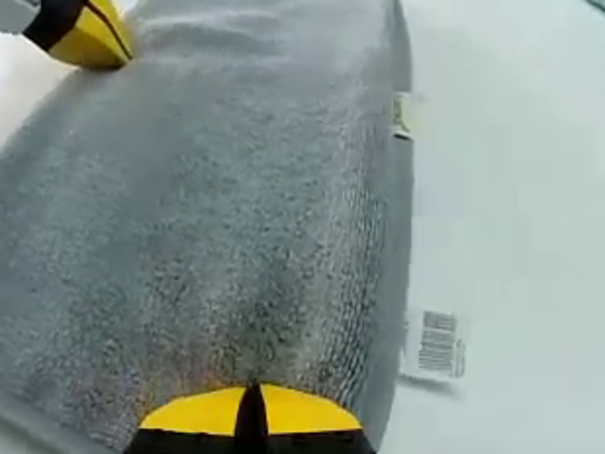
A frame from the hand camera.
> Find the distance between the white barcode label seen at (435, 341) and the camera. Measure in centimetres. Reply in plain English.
About 14.4cm.
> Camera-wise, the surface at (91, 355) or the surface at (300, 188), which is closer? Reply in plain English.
The surface at (91, 355) is closest.
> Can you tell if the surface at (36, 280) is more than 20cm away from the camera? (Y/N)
N
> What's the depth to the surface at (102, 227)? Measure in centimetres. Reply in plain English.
The surface at (102, 227) sits about 14.0cm away.
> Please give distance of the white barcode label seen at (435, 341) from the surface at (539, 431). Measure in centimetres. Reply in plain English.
About 6.0cm.
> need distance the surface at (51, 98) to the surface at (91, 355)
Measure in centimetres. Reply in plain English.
~13.4cm
